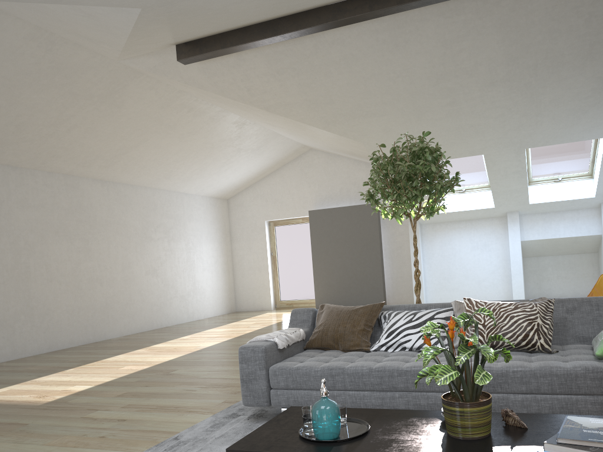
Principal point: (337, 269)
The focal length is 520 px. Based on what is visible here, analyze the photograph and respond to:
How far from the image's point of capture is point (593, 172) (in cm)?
876

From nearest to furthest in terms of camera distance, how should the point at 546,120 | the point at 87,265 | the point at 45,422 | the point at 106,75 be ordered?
the point at 45,422 → the point at 106,75 → the point at 546,120 → the point at 87,265

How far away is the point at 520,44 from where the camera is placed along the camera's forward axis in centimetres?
575

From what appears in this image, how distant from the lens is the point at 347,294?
37.8 ft

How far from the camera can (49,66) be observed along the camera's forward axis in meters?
5.99

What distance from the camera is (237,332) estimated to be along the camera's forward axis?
8.66 m

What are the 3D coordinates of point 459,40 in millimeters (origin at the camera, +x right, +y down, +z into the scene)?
(1340, -2519, 5745)

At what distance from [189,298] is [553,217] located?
7.46 m

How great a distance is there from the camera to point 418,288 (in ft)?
13.9

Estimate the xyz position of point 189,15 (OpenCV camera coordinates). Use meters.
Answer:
(-1.15, -1.98, 4.07)

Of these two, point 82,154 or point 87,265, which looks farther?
point 87,265

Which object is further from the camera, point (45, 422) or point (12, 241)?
point (12, 241)

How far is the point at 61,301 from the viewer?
8181mm

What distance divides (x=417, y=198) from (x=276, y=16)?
9.19ft

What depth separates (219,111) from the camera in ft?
28.2

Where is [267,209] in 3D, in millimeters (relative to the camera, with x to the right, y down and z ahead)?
(-1688, -1424, 12494)

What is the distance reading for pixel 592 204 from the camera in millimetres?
9152

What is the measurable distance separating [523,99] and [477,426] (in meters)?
5.70

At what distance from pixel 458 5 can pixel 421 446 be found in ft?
15.8

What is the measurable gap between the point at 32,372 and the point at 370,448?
18.7 feet

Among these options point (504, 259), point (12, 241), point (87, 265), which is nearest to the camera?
point (12, 241)

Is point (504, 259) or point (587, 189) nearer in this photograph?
point (587, 189)

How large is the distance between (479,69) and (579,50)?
1069 millimetres
